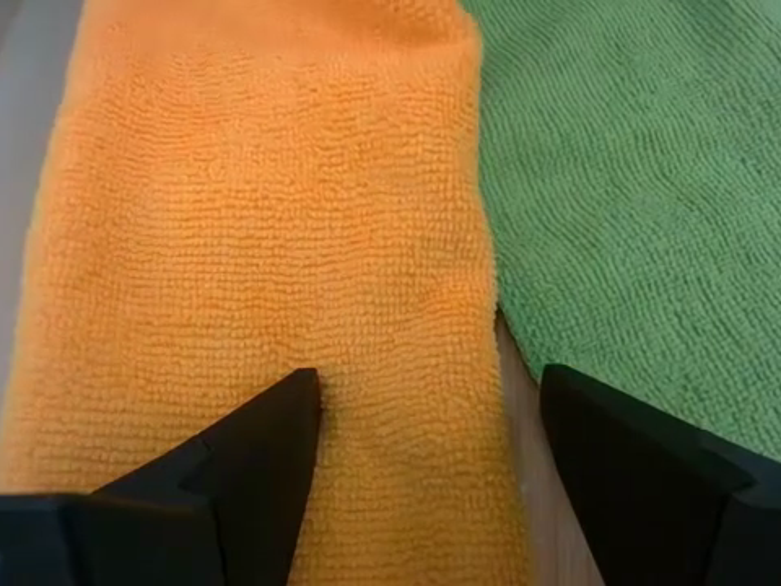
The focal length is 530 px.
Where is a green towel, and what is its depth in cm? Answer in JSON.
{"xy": [687, 140], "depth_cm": 13.8}
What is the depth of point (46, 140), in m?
0.141
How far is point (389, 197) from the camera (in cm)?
12.2
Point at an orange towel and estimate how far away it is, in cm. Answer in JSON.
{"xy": [261, 238], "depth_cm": 12.0}
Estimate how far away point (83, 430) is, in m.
0.105
